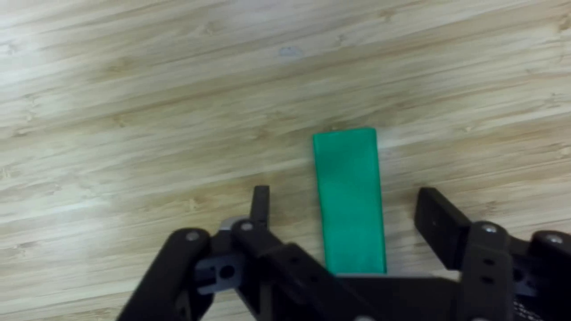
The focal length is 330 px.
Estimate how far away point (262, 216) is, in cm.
13.1
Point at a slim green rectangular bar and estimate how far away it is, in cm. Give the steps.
Pixel: (350, 202)
Endpoints: (319, 205), (381, 200)
Apparent size = √((381 - 319)² + (205 - 200)²) = 62 px
Actual size ≈ 2.8 cm
Distance from the camera = focal length × actual size / apparent size = 330 × 2.8 / 62 = 14.9 cm
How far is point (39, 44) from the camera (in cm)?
16.6
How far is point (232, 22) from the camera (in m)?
0.160
